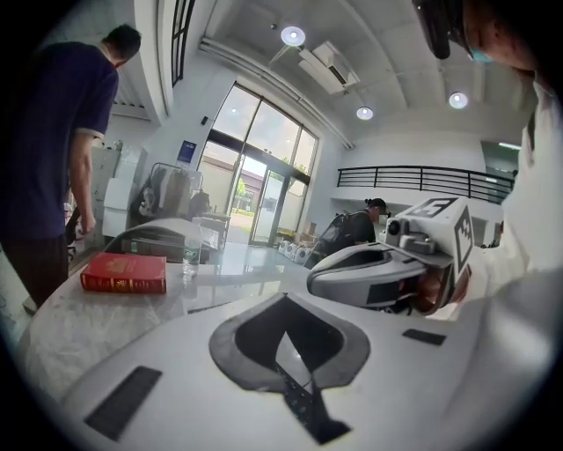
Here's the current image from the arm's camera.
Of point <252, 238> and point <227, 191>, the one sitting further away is point <252, 238>.
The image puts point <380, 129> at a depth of 3.8 m.
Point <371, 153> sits 4.2 m from the camera.
